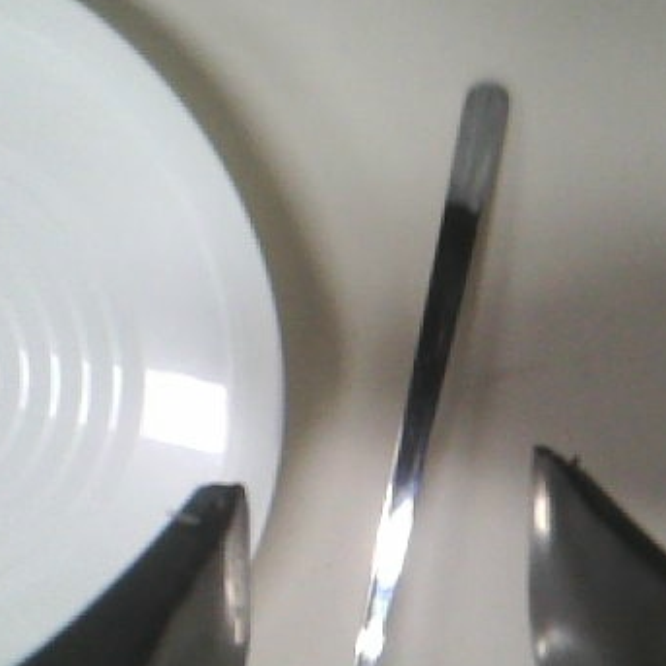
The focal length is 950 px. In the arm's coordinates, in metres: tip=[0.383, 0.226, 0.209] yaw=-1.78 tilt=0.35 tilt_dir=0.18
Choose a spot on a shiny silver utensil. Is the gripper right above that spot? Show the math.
Shiny silver utensil: pixel (445, 290)
Going straight down, the gripper lands at: (453, 422)
Error right in the picture: about 0.000 m
Error up in the picture: about 0.029 m
Picture right, in the arm's axes = (cos(yaw), sin(yaw)) = (cos(-1.78), sin(-1.78)) = (-0.208, -0.978)
Picture up, in the arm's axes = (-sin(yaw), cos(yaw)) = (0.978, -0.208)
Move = error right * picture right + error up * picture up = 0.000 * (-0.208, -0.978) + 0.029 * (0.978, -0.208) = (0.028, -0.006) m
Goal = tip + move = (0.383, 0.226) + (0.028, -0.006) = (0.411, 0.220) m
Distance to move = sqrt(0.028^2 + (-0.006)^2) = 0.029 m
Lined up (within 0.02 m)? 0.029 >= 0.02, so no
